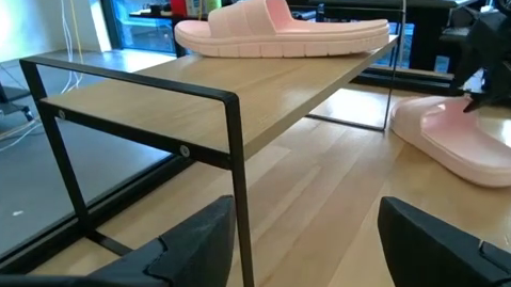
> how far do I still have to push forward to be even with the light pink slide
33.9 centimeters
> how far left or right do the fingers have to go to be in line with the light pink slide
23.5 centimeters to the right
